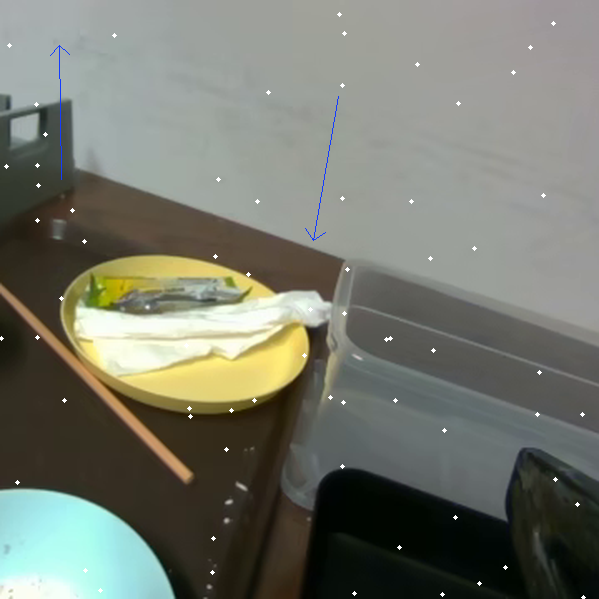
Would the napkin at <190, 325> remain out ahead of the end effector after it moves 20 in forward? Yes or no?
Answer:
no
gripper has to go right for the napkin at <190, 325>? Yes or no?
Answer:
no
